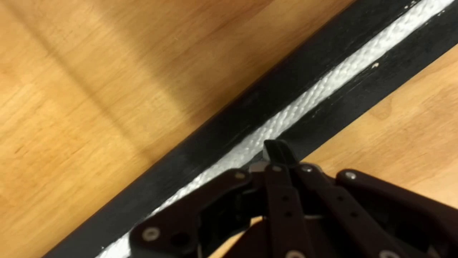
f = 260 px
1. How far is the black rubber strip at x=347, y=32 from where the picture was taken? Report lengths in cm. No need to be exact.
18 cm
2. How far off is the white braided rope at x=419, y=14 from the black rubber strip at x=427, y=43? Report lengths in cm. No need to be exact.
2 cm
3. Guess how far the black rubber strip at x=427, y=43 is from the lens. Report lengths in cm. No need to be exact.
18 cm
